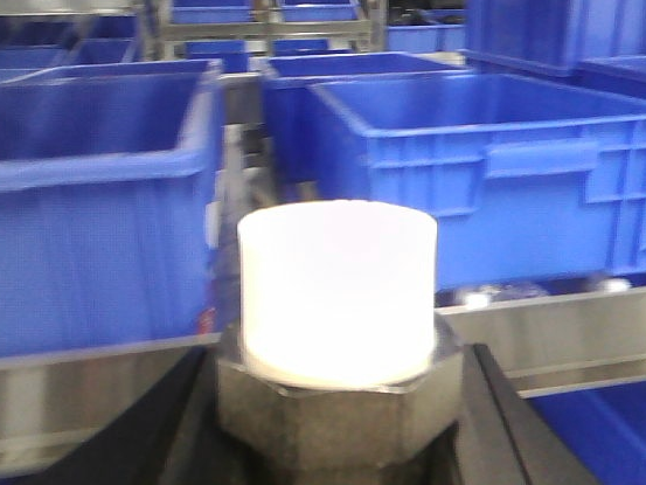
point-to-point distance the spot at pixel (118, 264)–the spot at pixel (469, 323) (centimeters) = 30
the spot at pixel (499, 14) vs the spot at pixel (581, 201) closest = spot at pixel (581, 201)
depth reading for the spot at pixel (576, 326) (centimeters) = 54
viewer distance to the spot at pixel (469, 323) (centimeters) = 52
the spot at pixel (584, 483) depth (from camera) (centimeters) = 8
